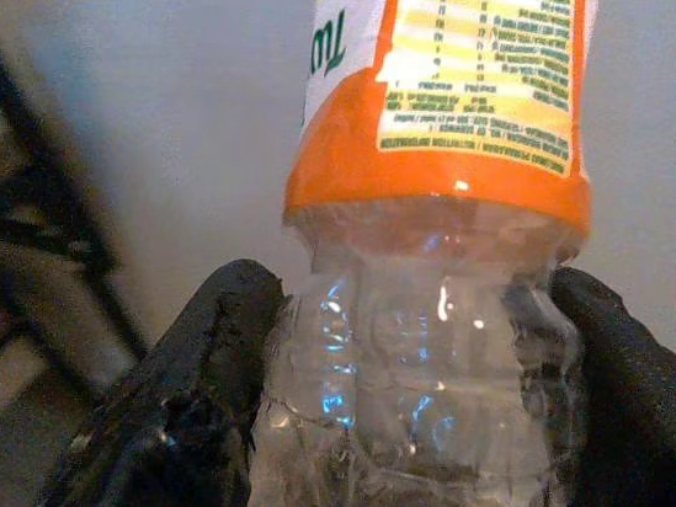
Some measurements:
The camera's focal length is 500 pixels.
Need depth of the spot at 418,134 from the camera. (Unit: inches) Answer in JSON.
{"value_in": 2.7}

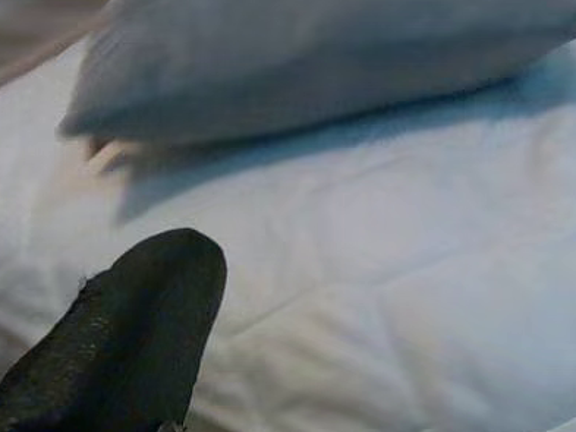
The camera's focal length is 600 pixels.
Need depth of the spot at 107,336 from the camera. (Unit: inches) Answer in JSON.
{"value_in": 2.8}

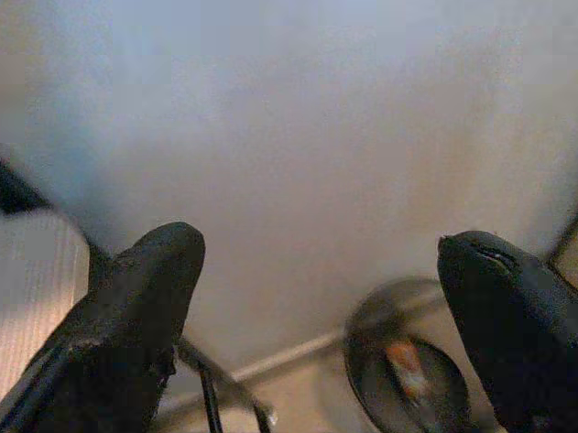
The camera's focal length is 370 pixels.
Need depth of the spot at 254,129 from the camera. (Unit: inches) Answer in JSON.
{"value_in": 13.4}

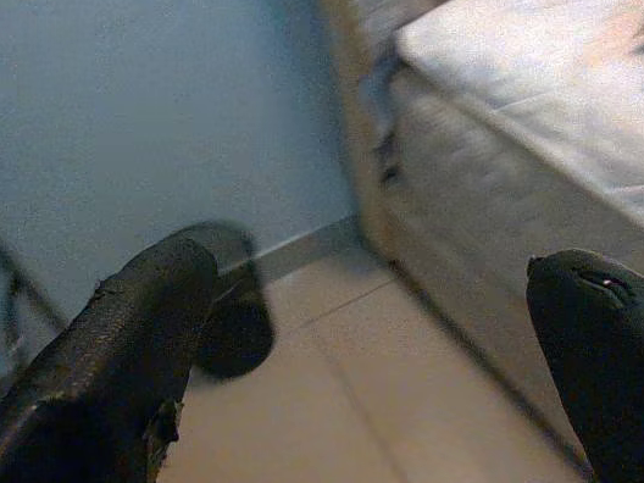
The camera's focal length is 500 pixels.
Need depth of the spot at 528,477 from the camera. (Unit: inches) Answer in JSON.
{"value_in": 32.2}

